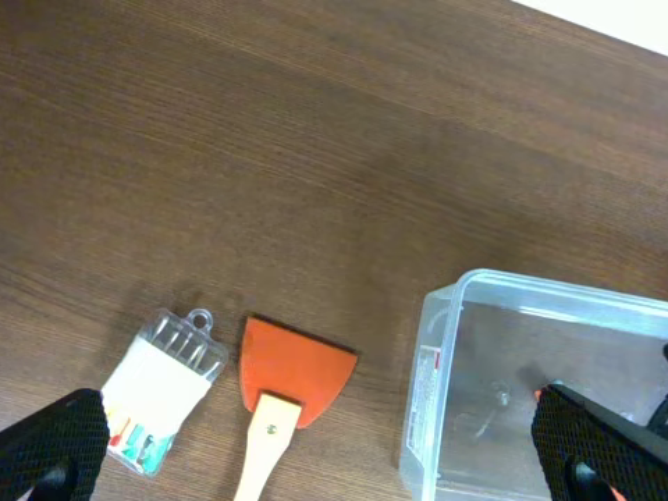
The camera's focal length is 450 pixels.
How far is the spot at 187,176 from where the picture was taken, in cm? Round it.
It's 39cm away.

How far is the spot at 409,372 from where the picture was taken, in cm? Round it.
It's 39cm away.

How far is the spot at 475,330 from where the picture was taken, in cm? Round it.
It's 40cm away.

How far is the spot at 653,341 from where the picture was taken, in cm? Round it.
It's 43cm away.

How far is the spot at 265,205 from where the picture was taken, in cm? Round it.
It's 40cm away.

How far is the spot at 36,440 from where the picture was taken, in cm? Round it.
It's 7cm away.

